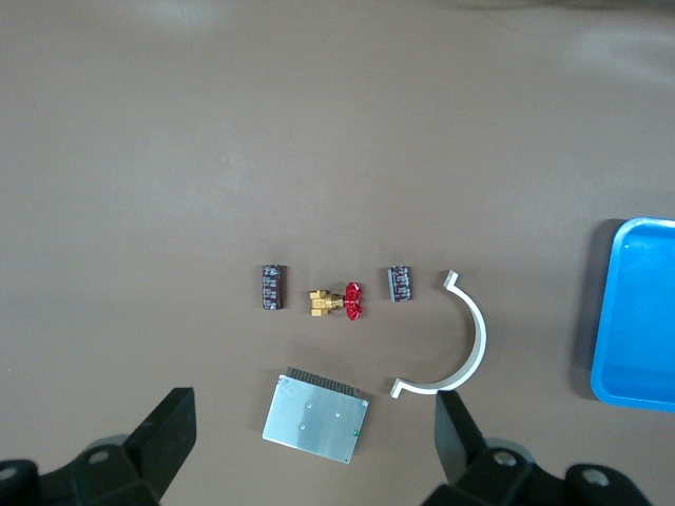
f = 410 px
Operator: After turning this image 90 degrees to the right, is the white curved plastic clamp in the top or bottom half?
Robot: bottom
Operator: Which way should the gripper drift, left or right, to steer clear of the white curved plastic clamp?
Robot: left
